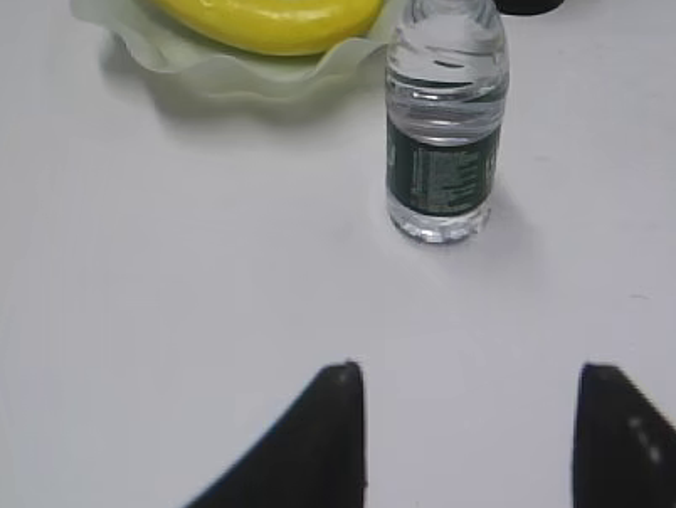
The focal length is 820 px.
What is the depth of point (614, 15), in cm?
59.8
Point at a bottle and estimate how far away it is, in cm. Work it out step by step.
Pixel: (448, 71)
Edge pixels: (385, 79), (508, 79)
Size in the image = 508 - 385 = 123 px
Physical size ≈ 5.7 cm
Distance from the camera = focal length · physical size / size in the image = 820 · 5.7 / 123 = 38.0 cm
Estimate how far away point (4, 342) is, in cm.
39.2
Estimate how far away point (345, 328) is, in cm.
40.8
